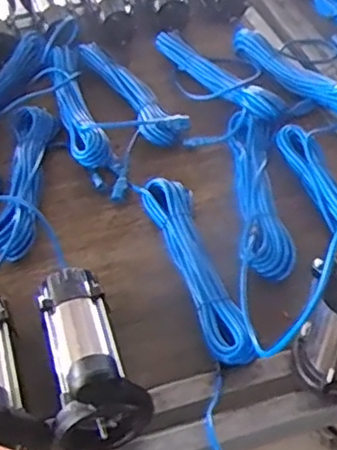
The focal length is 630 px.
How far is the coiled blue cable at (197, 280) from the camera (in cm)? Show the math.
Endpoints: (157, 178), (242, 365)
Physical size ≈ 31.3 cm
Apparent size = √((242 − 157)² + (365 − 178)²) = 205 px
Depth = focal length × physical size ÷ apparent size = 630 × 31.3 ÷ 205 = 96.2 cm
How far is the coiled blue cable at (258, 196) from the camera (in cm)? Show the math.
Endpoints: (250, 113), (268, 280)
Physical size ≈ 28.0 cm
Apparent size = √((268 − 250)² + (280 − 113)²) = 168 px
Depth = focal length × physical size ÷ apparent size = 630 × 28.0 ÷ 168 = 105.0 cm
